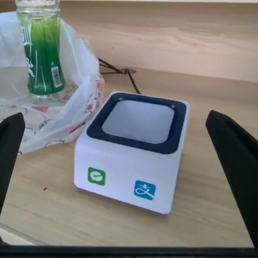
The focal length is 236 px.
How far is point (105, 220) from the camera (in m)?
0.221
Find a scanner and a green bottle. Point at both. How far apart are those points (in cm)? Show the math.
Scanner: pixel (133, 161), depth ~ 20.9 cm
Green bottle: pixel (42, 61), depth ~ 40.5 cm
Offset in the image plane ~ 19.4 cm
Depth offset = 40.5 - 20.9 = 19.6 cm
Total distance = sqrt(offset in the image plane**2 + depth offset**2) = sqrt(19.4**2 + 19.6**2) = 27.6 cm
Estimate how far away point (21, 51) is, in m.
0.490
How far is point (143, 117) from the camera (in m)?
0.257
